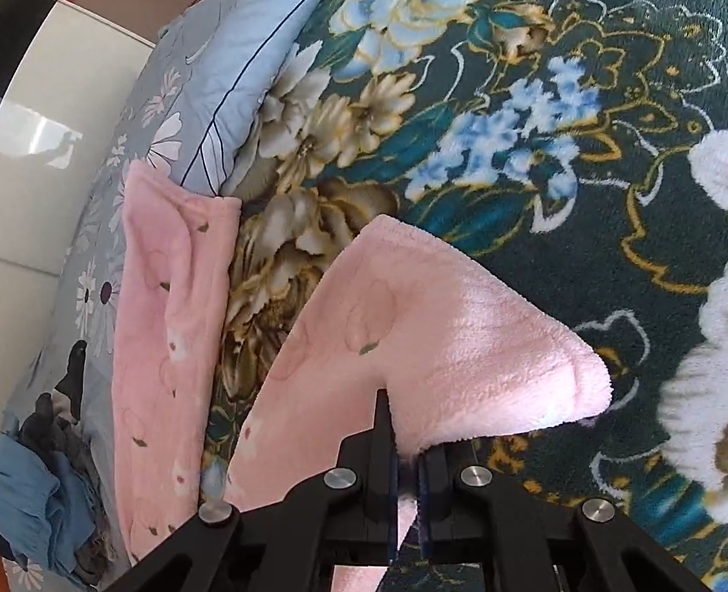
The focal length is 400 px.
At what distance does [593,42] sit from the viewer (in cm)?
17.6

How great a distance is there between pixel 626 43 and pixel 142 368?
527 mm

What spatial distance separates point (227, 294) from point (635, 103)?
358 millimetres

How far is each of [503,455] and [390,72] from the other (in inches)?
11.32

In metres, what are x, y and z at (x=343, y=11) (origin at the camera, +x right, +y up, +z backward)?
(-0.030, 0.319, -0.363)

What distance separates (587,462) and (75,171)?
1.832 metres

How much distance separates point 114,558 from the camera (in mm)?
452

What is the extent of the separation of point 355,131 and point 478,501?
0.945 ft

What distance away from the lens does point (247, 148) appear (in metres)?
0.410

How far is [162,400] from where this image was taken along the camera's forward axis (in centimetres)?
38.8

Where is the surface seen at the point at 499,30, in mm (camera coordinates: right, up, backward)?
(92, 191, -225)

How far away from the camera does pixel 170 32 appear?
36.86 inches

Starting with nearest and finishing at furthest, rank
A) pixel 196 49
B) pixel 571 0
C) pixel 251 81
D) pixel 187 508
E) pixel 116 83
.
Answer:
pixel 571 0, pixel 187 508, pixel 251 81, pixel 196 49, pixel 116 83

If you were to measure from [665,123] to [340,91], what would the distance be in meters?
0.266

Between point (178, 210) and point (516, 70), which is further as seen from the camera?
point (178, 210)

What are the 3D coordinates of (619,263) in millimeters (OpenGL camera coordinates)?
(119, 15, -158)

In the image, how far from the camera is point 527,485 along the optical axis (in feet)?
0.541

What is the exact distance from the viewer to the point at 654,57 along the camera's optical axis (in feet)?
0.491

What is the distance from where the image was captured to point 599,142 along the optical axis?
17.1cm

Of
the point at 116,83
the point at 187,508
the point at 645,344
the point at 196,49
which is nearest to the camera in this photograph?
the point at 645,344

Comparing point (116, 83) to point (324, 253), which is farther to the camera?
point (116, 83)

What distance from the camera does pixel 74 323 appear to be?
0.814m
